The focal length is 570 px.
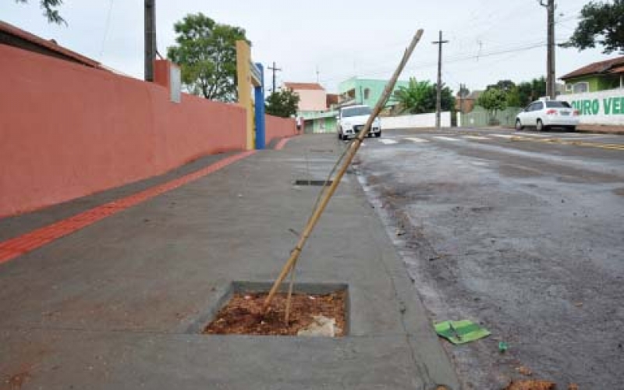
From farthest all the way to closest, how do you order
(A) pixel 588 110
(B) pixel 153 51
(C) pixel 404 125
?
1. (C) pixel 404 125
2. (A) pixel 588 110
3. (B) pixel 153 51

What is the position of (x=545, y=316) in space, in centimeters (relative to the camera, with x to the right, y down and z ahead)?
(144, 75, 351)

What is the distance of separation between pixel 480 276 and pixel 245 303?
184cm

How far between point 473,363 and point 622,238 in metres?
3.29

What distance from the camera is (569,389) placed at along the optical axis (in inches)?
99.8

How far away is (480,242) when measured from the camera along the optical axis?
18.0 ft

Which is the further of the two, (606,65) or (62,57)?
(606,65)

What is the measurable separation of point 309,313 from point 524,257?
7.31 feet

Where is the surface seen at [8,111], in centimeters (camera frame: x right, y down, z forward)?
(-341, -94, 640)

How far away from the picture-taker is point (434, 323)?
342cm

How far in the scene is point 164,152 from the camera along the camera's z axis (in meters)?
12.1

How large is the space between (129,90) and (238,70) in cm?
1148

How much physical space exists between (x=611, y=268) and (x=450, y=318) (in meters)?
1.74

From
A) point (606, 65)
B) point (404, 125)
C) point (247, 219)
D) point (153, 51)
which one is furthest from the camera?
point (404, 125)

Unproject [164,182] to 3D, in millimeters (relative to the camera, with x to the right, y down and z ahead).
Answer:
(-2636, -217, 10227)

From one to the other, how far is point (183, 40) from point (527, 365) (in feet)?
158

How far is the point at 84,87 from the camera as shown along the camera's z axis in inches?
327

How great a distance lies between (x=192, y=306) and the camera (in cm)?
350

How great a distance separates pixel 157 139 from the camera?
1160 cm

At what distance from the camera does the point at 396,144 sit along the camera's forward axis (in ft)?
67.1

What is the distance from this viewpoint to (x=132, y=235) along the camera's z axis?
5641mm

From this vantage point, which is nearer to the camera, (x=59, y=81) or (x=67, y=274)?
(x=67, y=274)

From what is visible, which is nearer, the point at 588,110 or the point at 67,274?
the point at 67,274
